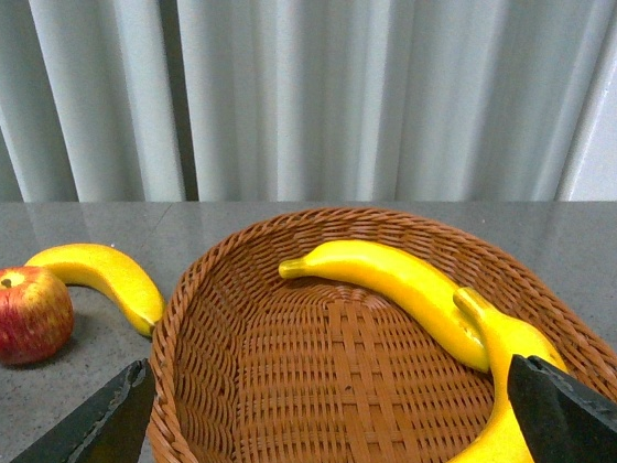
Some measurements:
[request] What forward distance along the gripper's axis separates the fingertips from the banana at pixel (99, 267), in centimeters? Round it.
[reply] Around 27 centimeters to go.
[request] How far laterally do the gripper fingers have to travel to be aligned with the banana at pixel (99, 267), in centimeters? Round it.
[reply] From here, 17 centimeters left.
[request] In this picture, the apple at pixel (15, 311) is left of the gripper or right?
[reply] Going by the photo, left.
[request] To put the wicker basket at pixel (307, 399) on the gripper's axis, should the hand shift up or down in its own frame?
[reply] It's down.
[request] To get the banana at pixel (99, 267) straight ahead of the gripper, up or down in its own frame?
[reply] Move down.
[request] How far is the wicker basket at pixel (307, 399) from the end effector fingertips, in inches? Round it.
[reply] roughly 8 inches
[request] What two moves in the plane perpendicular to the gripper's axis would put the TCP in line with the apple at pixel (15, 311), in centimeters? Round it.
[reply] Shift 20 centimeters left and 11 centimeters down.
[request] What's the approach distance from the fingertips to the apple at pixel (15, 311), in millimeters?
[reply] I'd say 174 millimeters.
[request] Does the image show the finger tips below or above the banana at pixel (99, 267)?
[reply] The finger tips appear below the banana at pixel (99, 267) in the image.
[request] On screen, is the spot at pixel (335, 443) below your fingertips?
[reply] Yes.
